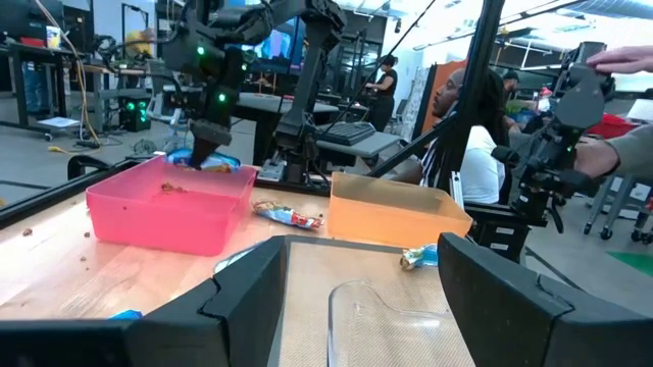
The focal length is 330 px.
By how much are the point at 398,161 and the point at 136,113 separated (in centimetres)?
420.7

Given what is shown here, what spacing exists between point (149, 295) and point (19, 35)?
4617 millimetres

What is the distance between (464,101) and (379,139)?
63.0 cm

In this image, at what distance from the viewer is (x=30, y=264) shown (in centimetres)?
37.2

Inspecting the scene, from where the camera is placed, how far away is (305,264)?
18.62 inches

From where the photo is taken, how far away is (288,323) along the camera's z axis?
1.153ft

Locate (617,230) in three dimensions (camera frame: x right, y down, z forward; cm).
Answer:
(331.6, 50.9, 375.3)

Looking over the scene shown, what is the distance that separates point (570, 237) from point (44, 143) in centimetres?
564.2

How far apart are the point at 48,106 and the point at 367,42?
387.8cm

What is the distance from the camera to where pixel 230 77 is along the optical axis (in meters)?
0.524

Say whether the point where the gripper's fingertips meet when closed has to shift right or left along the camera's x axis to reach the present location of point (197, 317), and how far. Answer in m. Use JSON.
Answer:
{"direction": "left", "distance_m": 0.033}

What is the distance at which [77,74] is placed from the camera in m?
3.751

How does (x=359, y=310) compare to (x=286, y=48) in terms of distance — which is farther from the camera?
(x=286, y=48)

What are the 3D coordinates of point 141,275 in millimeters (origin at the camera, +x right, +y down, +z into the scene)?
(-222, 105, 387)

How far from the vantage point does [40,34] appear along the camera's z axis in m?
3.484

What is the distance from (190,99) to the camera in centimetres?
51.4

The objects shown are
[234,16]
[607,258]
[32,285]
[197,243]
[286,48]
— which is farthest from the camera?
[607,258]

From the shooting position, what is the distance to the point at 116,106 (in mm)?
4006

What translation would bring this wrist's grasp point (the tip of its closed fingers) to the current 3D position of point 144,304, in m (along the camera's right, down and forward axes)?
(-0.203, 0.104, 0.233)

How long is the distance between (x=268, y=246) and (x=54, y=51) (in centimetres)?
474.6

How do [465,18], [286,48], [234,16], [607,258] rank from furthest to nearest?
[465,18] → [607,258] → [286,48] → [234,16]

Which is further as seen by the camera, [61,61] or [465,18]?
[465,18]

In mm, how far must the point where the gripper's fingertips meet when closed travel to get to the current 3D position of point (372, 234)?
481

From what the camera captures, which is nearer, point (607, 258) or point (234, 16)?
point (234, 16)

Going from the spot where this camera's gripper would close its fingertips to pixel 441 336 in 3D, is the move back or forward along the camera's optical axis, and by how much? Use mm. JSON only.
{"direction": "forward", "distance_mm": 262}

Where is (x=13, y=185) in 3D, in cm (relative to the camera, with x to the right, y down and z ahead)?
(-237.9, -1.2, 246.7)

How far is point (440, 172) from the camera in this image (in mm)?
789
